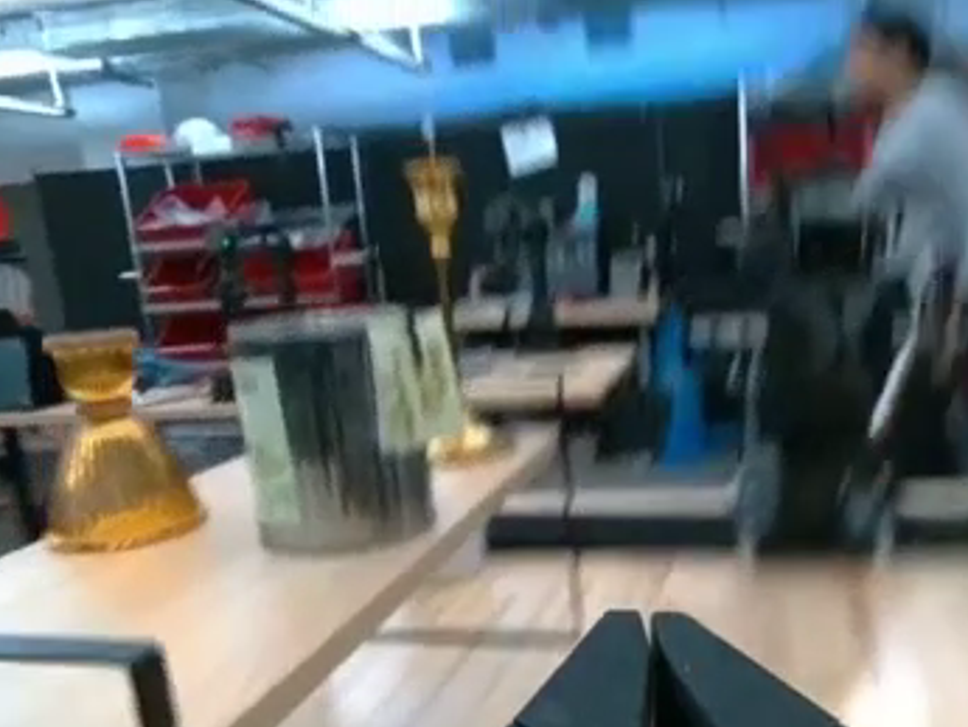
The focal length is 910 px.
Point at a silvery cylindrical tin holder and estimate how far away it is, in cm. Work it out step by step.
Pixel: (343, 478)
Edges: (246, 443), (393, 420)
Apparent span = √((393 − 246)² + (443 − 420)²) = 149 px
Actual span ≈ 6.1 cm
Depth = focal length × actual span ÷ apparent span = 910 × 6.1 ÷ 149 = 37.3 cm
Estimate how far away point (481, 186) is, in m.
4.83
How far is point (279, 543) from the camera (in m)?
0.37
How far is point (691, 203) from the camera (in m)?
4.45
